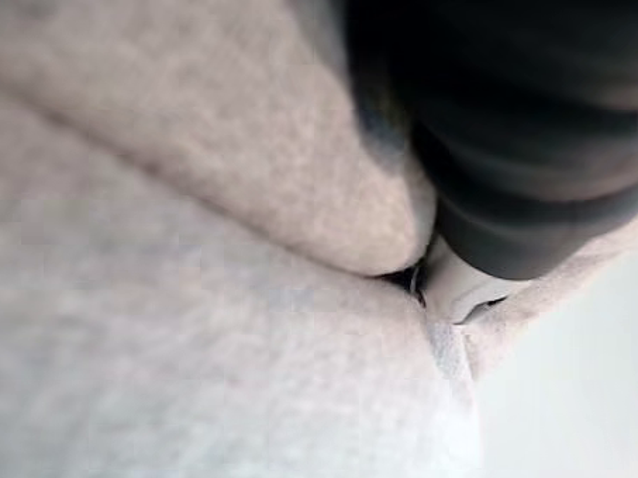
### Who is nearer to the camera, the surface at x=575, y=265 or the surface at x=231, y=62?
the surface at x=231, y=62

### Does the gap between the lens and the surface at x=417, y=201 exceed 6 inches? Yes or no?
no

### For this image, is the surface at x=209, y=394 less than 2 inches away from the camera? Yes or no?
no

